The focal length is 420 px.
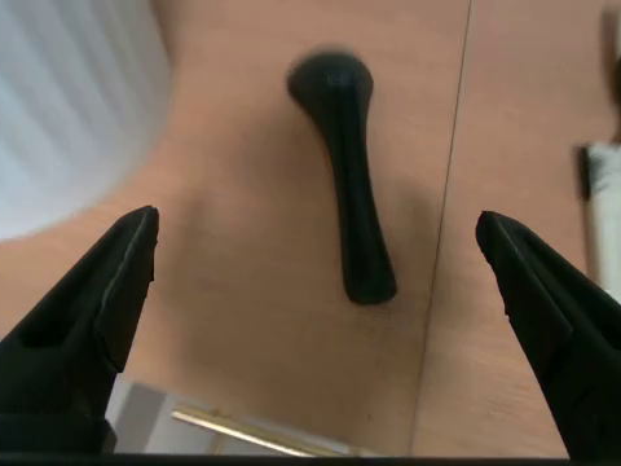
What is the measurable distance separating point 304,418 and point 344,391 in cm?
2.2

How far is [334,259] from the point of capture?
0.732 feet

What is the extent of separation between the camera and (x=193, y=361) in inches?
7.88

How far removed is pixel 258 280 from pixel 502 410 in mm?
130

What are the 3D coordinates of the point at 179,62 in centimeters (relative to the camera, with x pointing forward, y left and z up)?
(27.4, 8.7, 11.3)

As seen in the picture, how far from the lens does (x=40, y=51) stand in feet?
0.50

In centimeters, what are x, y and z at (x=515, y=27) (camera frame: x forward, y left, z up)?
(32.1, -15.3, 15.3)

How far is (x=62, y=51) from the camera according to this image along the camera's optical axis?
0.512ft

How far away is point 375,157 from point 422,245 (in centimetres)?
6.2

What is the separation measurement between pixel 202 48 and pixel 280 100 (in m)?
0.07

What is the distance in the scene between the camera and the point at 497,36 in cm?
31.6

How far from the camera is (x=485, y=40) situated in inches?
12.35

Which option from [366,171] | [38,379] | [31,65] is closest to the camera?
[38,379]

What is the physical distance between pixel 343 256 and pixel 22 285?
0.16 metres

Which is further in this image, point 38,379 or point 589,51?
point 589,51

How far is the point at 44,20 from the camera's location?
0.473 feet

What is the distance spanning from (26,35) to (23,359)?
0.429ft

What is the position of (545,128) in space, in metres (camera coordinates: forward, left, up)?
(0.279, -0.151, 0.067)

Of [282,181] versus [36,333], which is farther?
[282,181]

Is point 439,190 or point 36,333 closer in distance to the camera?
point 36,333

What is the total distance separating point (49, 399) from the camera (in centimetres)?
6.6

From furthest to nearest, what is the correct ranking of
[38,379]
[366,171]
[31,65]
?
[366,171], [31,65], [38,379]

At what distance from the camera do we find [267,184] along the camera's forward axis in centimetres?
24.0
